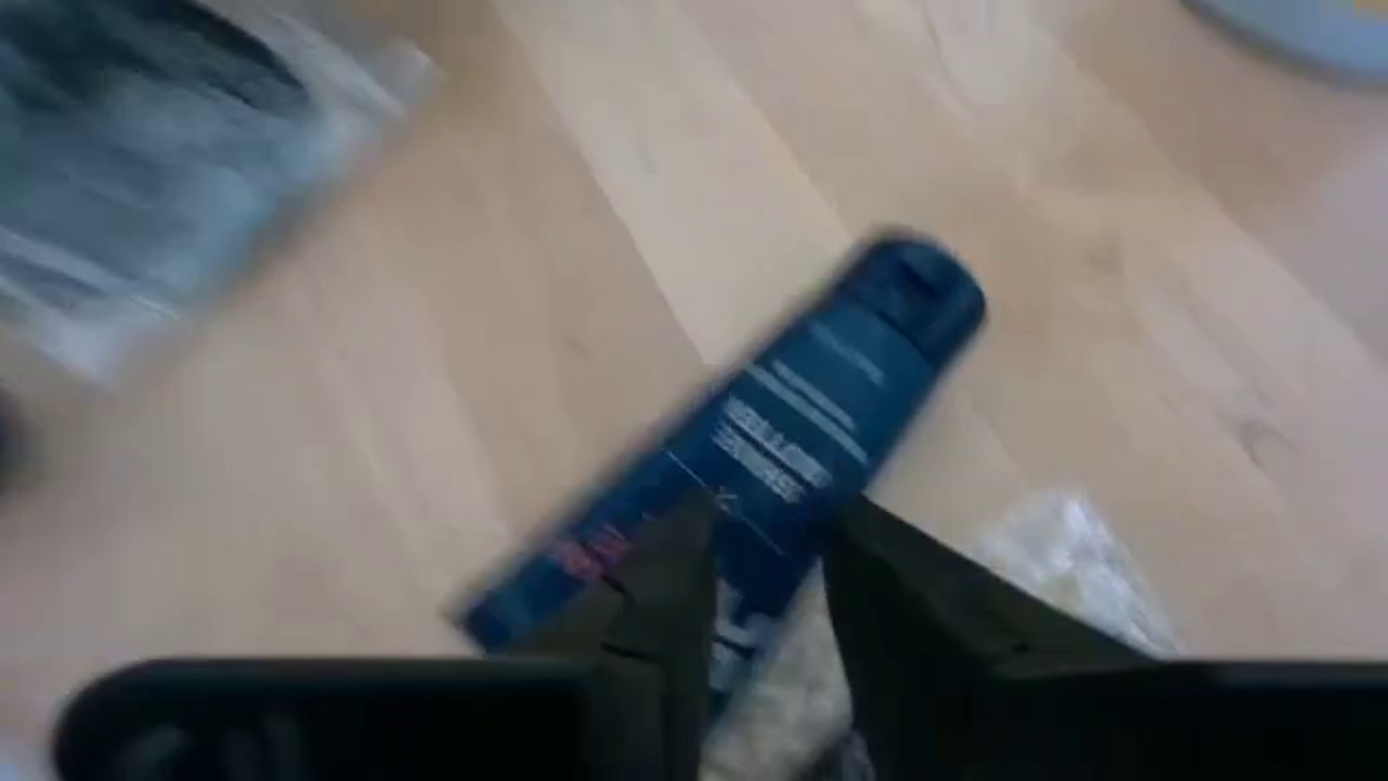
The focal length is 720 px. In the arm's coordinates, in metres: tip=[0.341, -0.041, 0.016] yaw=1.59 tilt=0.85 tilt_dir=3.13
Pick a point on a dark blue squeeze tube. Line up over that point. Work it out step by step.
Dark blue squeeze tube: pixel (749, 458)
Spot straight below the gripper: (770, 518)
Gap right in the image ≈ -0.003 m
Gap up in the image ≈ 0.008 m
Image right, in the arm's axes = (cos(yaw), sin(yaw)) = (cos(1.59), sin(1.59)) = (-0.019, 1.000)
Image up, in the arm's axes = (-sin(yaw), cos(yaw)) = (-1.000, -0.019)
Move = gap right × image right + gap up × image up = -0.003 × (-0.019, 1.000) + 0.008 × (-1.000, -0.019) = (-0.008, -0.003) m
New position = tip + move = (0.341, -0.041) + (-0.008, -0.003) = (0.333, -0.044) m
Length of the move = √((-0.008)² + (-0.003)²) = 0.009 m
Lined up before moving (within 0.02 m)? 0.009 < 0.02, so yes
